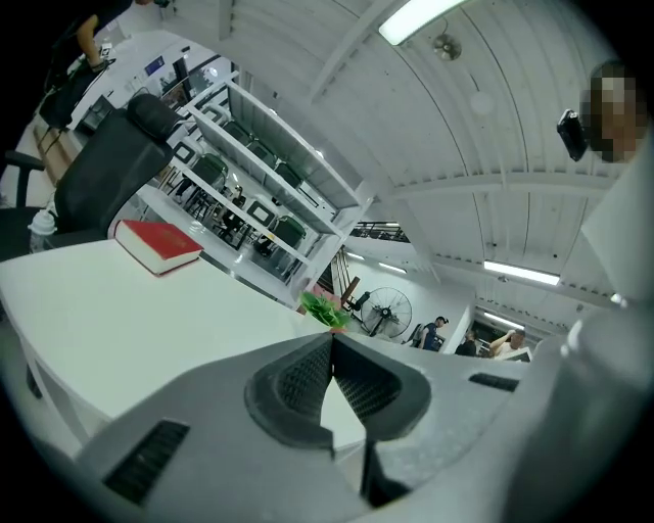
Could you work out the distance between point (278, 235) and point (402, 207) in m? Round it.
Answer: 2.2 meters.
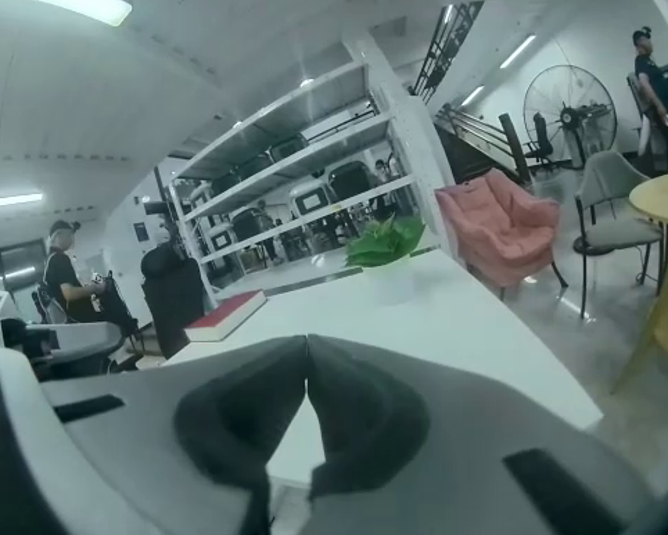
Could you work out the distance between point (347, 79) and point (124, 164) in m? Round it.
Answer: 3.2 meters.
